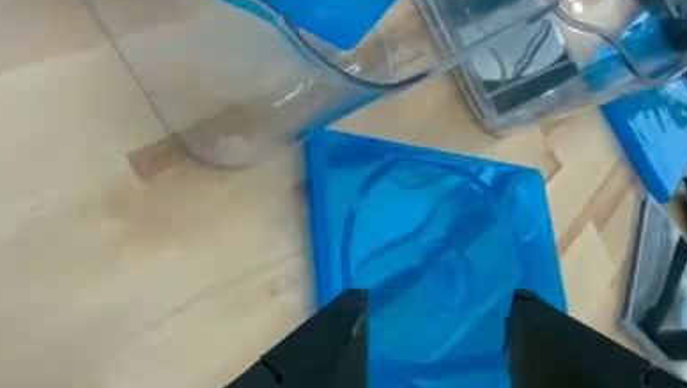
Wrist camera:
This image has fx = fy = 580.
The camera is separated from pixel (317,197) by 27.5cm.
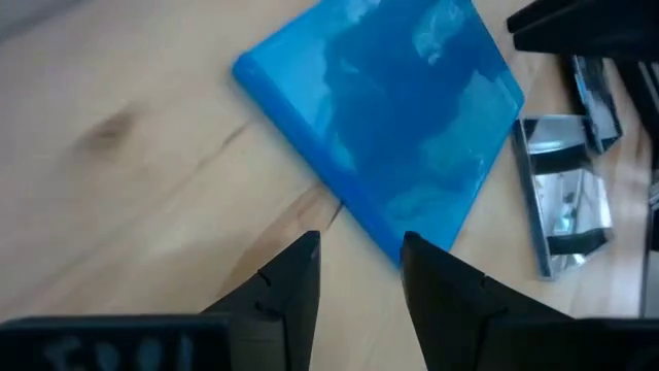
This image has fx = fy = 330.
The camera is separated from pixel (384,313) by 16.2cm.
